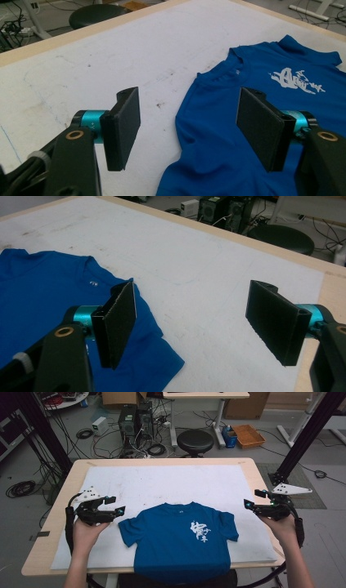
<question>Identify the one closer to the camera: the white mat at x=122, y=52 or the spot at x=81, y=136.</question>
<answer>The spot at x=81, y=136</answer>
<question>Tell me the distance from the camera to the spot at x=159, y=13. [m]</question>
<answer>0.489 m</answer>
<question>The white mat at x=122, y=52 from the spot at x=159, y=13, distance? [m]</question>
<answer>0.207 m</answer>
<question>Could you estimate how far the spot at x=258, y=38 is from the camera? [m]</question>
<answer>0.433 m</answer>
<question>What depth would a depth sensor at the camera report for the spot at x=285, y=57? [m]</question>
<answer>0.372 m</answer>
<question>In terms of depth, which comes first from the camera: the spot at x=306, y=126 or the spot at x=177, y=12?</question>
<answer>The spot at x=306, y=126</answer>
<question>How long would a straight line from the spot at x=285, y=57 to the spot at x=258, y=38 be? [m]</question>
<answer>0.090 m</answer>
